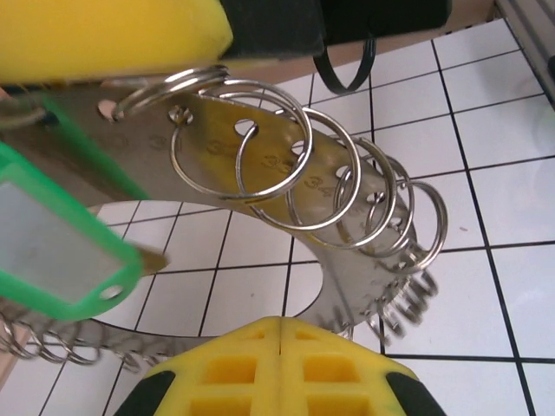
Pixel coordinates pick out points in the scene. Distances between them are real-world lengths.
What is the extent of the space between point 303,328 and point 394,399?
0.030 metres

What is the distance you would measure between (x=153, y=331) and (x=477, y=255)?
0.367m

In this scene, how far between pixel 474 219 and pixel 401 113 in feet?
0.640

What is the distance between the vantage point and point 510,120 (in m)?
0.394

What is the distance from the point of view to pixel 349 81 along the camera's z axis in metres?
0.564

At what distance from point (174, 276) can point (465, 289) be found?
0.340 metres

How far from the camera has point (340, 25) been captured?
9.6 centimetres

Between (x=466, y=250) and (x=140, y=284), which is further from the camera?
(x=140, y=284)

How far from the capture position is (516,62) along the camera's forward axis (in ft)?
1.456

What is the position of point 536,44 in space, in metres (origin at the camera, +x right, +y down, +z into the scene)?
(0.344, -0.218, 0.449)

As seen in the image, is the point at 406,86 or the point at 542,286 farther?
the point at 406,86

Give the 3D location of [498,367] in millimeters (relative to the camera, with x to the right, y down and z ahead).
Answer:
(171, 122, 261)

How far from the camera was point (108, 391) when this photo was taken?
38.8 cm

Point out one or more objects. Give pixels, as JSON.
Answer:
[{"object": "green key", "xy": [56, 247]}, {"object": "keyring", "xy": [277, 165]}]

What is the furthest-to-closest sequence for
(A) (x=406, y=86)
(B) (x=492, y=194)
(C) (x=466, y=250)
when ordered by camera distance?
1. (A) (x=406, y=86)
2. (B) (x=492, y=194)
3. (C) (x=466, y=250)

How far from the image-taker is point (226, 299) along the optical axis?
0.400 m

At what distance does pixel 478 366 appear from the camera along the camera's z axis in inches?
10.50

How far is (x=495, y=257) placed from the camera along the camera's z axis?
0.310m
